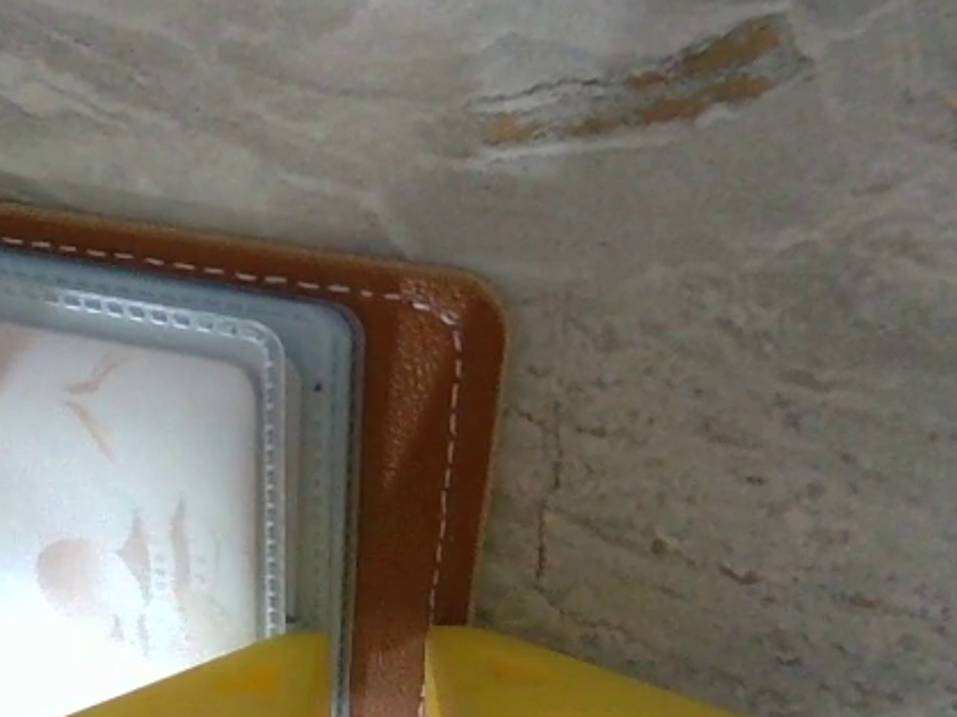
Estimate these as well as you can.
How far to the left or right of where the gripper is pointing is the leather cover at pixel column 430, row 320? (Unit: meters) -> About 0.004 metres right.
